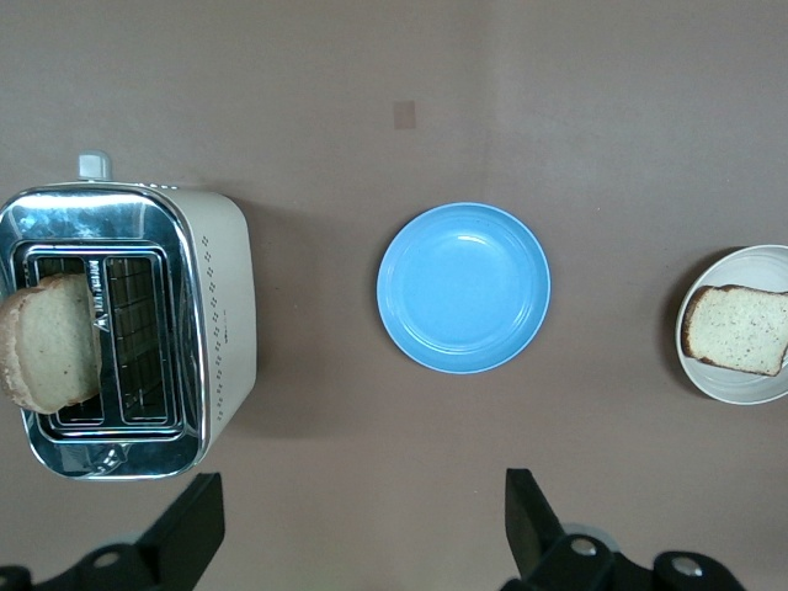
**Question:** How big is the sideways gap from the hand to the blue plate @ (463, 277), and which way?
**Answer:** right by 3.4 inches

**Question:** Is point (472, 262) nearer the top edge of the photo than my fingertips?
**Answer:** yes

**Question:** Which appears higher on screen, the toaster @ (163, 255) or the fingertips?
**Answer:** the toaster @ (163, 255)

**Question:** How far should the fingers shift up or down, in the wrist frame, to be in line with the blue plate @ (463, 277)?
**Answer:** up by 2.1 inches

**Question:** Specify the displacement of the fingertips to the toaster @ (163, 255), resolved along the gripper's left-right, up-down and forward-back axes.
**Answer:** left by 6.8 inches, up by 3.1 inches, forward by 8.3 inches

